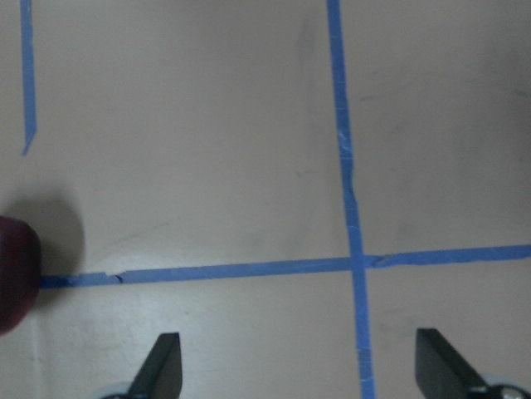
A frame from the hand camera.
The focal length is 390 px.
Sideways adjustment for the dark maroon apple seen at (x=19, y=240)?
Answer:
Left by 7.5 inches
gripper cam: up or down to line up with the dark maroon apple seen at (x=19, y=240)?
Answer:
Up
